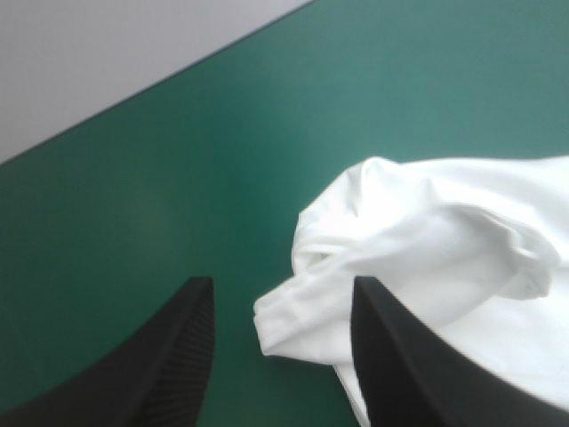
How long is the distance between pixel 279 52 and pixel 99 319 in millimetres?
258

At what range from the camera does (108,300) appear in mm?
346

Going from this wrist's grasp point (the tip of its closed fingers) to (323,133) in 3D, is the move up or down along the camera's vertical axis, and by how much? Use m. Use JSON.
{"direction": "up", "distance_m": 0.076}

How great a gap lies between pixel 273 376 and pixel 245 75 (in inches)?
9.23

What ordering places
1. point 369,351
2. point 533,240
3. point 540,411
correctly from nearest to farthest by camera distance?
point 540,411 < point 369,351 < point 533,240

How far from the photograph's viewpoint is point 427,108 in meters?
0.317

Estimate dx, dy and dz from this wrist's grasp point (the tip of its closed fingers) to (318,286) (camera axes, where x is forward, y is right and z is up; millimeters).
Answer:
(173, 23, -32)

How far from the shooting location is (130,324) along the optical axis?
33.5cm

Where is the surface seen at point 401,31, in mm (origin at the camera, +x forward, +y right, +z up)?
(339, 92, 123)

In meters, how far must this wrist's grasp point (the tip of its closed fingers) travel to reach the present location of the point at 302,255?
0.186

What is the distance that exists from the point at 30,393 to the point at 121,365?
1.108ft

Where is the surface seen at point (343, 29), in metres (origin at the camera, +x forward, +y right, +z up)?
(0.354, 0.050, 0.130)

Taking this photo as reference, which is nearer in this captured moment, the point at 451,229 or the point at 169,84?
the point at 451,229

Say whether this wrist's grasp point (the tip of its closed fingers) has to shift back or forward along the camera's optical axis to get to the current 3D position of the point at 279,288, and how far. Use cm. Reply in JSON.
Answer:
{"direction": "forward", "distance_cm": 18.2}

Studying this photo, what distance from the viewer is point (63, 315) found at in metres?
0.353

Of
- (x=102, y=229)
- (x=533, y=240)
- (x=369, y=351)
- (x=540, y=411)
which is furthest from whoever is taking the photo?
(x=102, y=229)

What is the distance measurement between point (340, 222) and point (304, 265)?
0.127 feet

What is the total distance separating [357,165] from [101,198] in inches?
8.51

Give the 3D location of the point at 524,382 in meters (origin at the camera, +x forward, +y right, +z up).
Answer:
(0.253, 0.139, -0.109)

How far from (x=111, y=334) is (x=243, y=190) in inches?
5.81

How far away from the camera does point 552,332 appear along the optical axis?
0.256 metres

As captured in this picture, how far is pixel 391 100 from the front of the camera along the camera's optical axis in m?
0.327

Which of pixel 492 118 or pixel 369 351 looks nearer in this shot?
pixel 369 351

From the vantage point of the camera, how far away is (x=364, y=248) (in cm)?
29.0

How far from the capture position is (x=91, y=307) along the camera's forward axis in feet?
1.142

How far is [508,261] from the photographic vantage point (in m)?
0.264
